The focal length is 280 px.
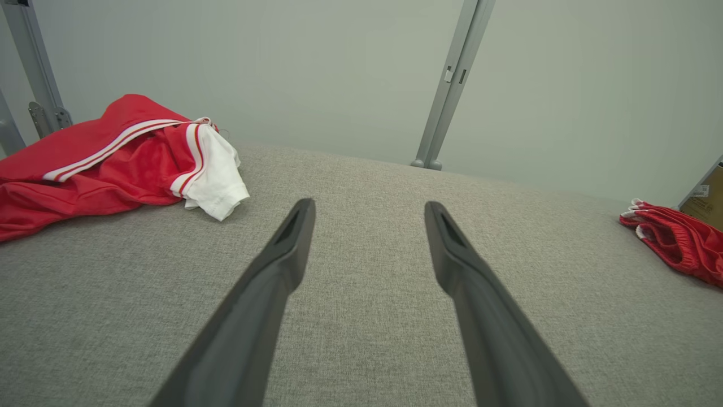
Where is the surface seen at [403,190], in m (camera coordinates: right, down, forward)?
(0.055, -0.006, 0.371)

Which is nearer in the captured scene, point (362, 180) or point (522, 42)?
point (362, 180)

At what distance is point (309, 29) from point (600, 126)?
82.8cm

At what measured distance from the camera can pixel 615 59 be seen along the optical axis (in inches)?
26.20

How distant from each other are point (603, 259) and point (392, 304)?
0.935ft

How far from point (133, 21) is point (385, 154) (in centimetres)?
64.9

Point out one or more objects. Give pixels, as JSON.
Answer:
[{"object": "cardboard box", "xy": [706, 194]}]

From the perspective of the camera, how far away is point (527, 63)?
0.668 m

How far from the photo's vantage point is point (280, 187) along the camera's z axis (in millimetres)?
322

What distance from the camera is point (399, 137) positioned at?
29.36 inches

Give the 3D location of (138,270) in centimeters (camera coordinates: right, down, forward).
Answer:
(-17.1, 5.8, 20.3)

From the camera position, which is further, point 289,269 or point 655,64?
point 655,64

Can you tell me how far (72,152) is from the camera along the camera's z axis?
0.249 m

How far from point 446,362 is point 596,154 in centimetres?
92.5

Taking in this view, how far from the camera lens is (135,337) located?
16.8 cm

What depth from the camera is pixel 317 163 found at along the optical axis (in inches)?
15.75

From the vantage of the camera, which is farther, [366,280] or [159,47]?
[159,47]

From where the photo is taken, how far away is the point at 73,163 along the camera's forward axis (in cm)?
24.1
